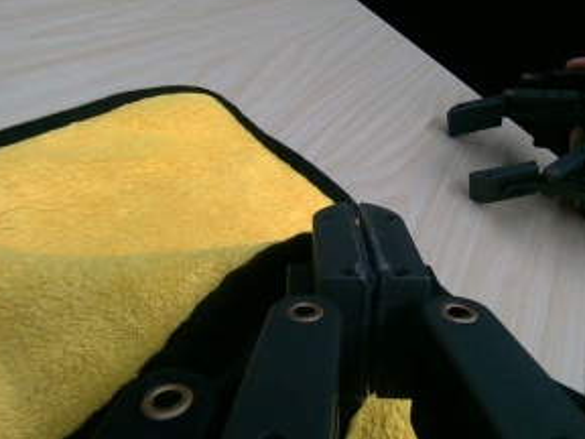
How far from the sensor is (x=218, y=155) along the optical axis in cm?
20.7

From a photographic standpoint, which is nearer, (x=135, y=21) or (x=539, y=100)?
(x=135, y=21)

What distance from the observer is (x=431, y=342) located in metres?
0.066

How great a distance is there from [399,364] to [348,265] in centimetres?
2.0

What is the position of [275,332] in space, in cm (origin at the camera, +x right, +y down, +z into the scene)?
(-0.2, 1.7, 6.6)

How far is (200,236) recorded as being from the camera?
173 millimetres

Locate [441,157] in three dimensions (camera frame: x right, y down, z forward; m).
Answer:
(0.106, -0.044, 0.307)

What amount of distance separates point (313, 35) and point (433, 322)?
0.319 meters

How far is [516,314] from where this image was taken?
9.15 inches

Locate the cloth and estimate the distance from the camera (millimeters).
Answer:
(88, 273), 130 millimeters

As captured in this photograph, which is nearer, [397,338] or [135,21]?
[397,338]

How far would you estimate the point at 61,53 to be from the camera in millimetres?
215

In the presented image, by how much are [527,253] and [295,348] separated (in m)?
0.260

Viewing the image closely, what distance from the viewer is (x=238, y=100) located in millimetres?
249

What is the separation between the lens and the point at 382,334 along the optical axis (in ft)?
0.263

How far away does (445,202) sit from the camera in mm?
273

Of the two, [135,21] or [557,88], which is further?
[557,88]

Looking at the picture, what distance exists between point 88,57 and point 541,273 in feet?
0.933
